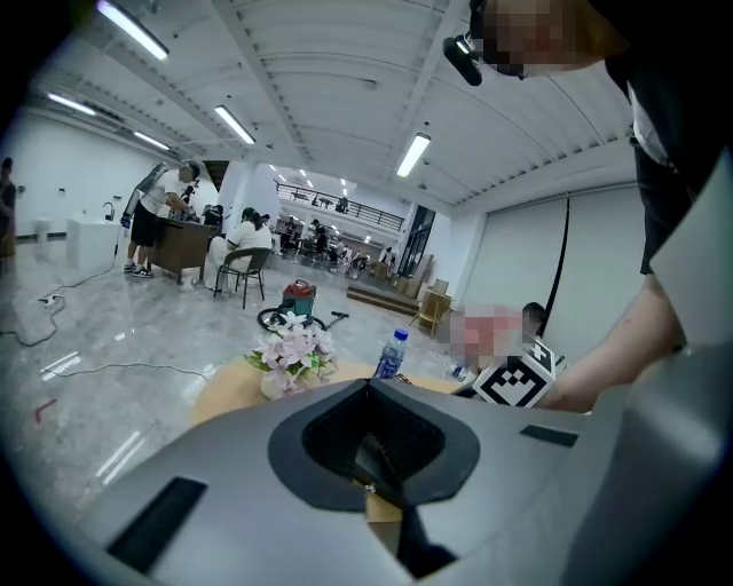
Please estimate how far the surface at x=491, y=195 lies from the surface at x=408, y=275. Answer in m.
3.37 m
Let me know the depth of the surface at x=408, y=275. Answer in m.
5.50 m
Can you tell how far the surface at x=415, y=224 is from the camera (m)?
5.17 m
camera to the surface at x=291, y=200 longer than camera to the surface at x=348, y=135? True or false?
True
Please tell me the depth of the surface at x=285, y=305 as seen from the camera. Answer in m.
1.52 m
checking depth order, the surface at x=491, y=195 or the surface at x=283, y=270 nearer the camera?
The surface at x=491, y=195
